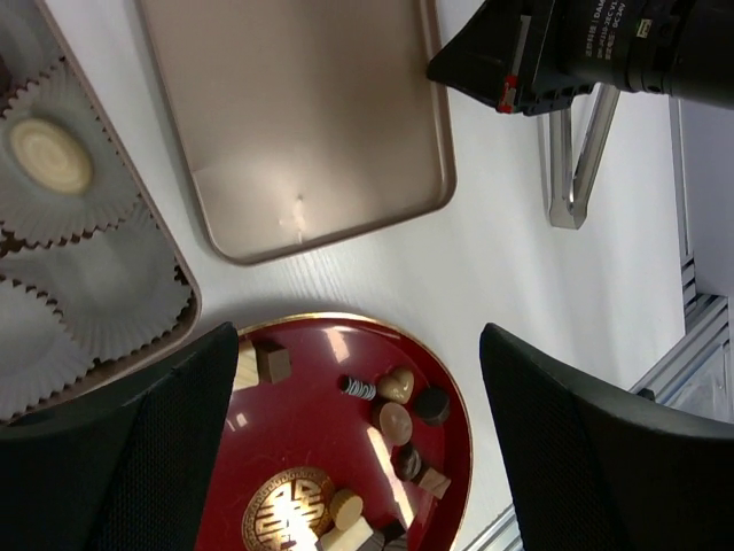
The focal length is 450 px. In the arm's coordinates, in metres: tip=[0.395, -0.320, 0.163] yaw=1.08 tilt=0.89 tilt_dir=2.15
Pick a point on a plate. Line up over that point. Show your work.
Plate: at (296, 431)
Going straight down, the gripper lands at: (237, 281)
Error right in the picture ≈ 0.036 m
Error up in the picture ≈ -0.106 m
Picture right, in the arm's axes = (cos(yaw), sin(yaw)) = (cos(1.08), sin(1.08)) = (0.471, 0.882)
Picture up, in the arm's axes = (-sin(yaw), cos(yaw)) = (-0.882, 0.471)
Move = error right * picture right + error up * picture up = 0.036 * (0.471, 0.882) + (-0.106) * (-0.882, 0.471) = (0.110, -0.018) m
Target = tip + move = (0.395, -0.320) + (0.110, -0.018) = (0.505, -0.338) m
Distance to move = sqrt(0.110^2 + (-0.018)^2) = 0.111 m
Lined up before the move (within 0.02 m)? 0.111 >= 0.02, so no
